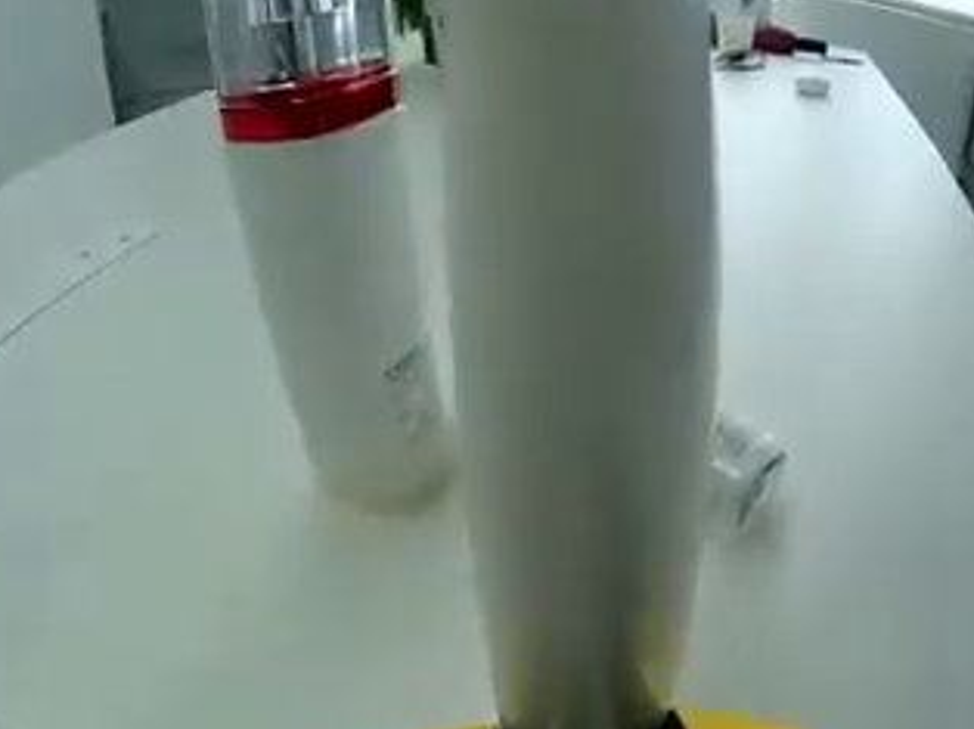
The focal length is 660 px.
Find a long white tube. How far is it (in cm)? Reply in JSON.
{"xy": [578, 228], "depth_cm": 5.4}
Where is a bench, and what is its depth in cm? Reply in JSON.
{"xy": [26, 504], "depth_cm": 19.6}
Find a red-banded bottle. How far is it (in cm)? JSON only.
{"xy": [330, 228], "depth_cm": 14.1}
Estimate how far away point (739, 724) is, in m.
0.093
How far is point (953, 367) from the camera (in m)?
0.265
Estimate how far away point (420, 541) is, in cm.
19.3
